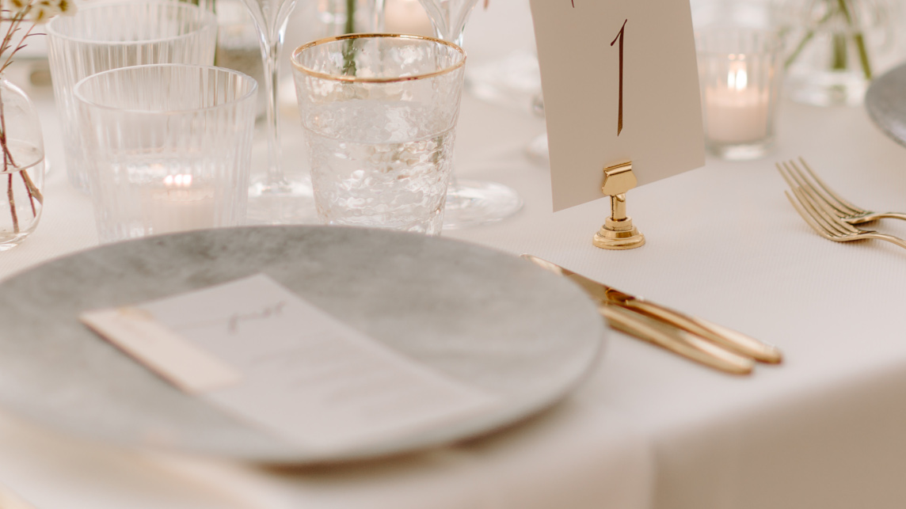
Query: Could you work out the distance between the table number card at pixel 613,39 and the folded menu card at pixel 285,365?
Result: 0.271 m
Query: how long is the thing, the folded menu card at pixel 285,365
Result: 0.179 m
Query: Compare the depth of the folded menu card at pixel 285,365 and the table number card at pixel 613,39; which is closer to the camera?
Result: the folded menu card
